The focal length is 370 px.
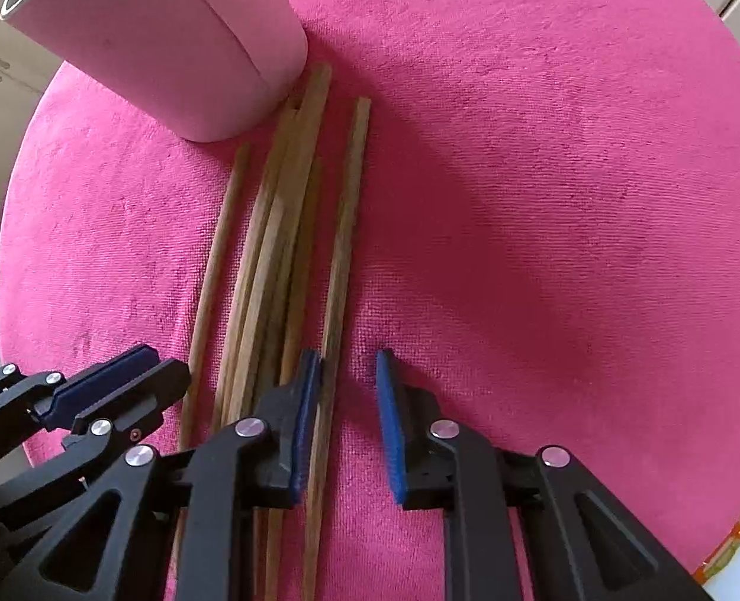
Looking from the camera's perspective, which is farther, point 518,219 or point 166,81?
point 518,219

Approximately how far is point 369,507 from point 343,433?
34 millimetres

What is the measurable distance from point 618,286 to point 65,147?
0.992ft

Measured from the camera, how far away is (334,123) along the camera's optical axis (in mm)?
130

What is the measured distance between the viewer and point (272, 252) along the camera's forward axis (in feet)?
0.406

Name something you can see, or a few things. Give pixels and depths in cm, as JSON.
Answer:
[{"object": "pink towel", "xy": [553, 200], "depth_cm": 11.8}, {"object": "cup", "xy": [168, 22], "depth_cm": 6.8}, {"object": "chopsticks", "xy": [280, 235], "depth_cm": 12.5}]

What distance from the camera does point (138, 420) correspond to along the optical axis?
96mm

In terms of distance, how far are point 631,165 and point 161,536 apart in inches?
7.50

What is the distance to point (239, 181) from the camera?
134 mm

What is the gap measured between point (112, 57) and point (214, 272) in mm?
90

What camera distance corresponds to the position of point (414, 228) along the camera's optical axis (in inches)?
4.96

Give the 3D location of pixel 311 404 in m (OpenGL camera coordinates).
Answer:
(-0.015, -0.028, -0.095)

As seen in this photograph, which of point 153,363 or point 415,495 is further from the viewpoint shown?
point 153,363

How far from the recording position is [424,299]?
0.412 feet

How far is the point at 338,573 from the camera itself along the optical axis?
0.424 ft

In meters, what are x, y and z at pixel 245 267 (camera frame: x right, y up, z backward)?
(-0.046, 0.012, -0.129)

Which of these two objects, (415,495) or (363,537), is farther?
(363,537)

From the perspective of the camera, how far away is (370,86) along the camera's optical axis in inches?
5.03
